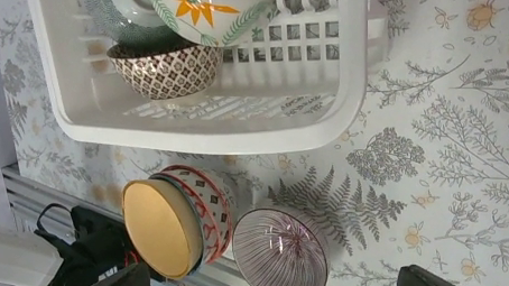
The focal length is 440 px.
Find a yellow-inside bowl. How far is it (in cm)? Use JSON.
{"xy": [159, 217], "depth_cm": 45.5}
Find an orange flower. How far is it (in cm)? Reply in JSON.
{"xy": [190, 2], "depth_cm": 34.7}
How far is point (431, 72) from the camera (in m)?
0.378
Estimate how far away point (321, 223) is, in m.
0.489
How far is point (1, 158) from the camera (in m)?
0.812
